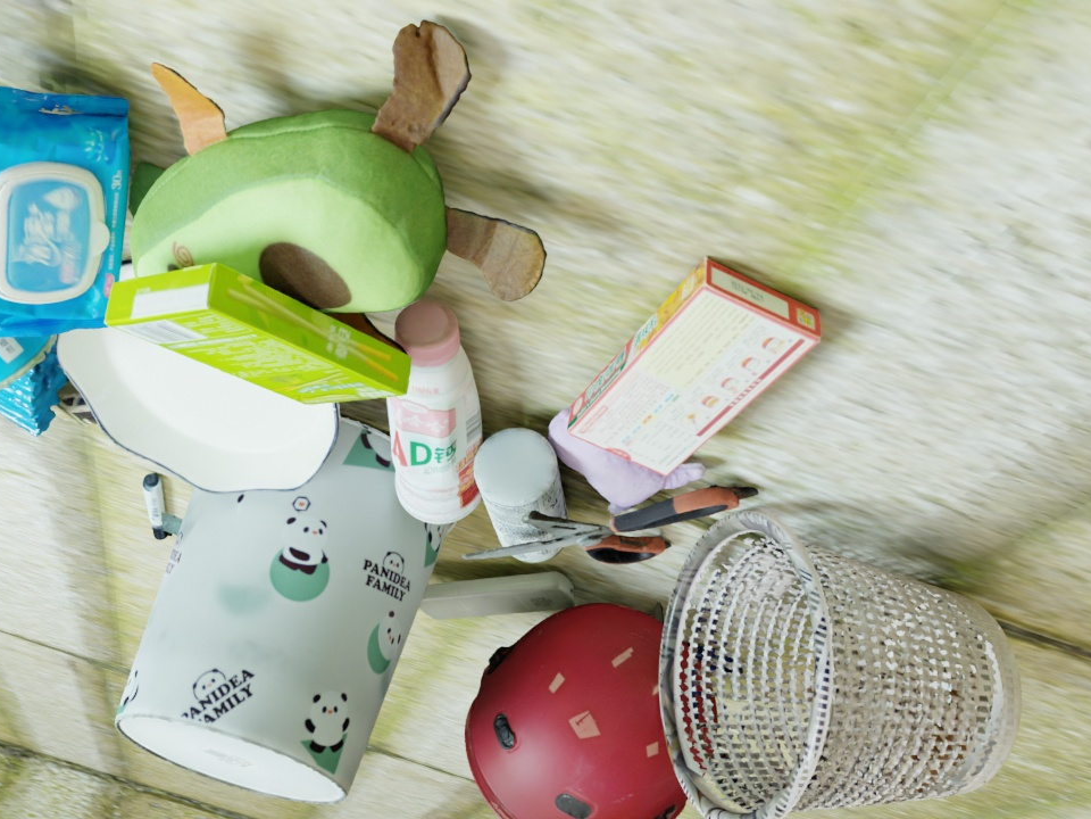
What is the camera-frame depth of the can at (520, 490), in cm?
77.4
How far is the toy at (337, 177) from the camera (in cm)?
56.7
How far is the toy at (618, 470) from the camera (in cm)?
73.0
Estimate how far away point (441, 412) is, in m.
0.688
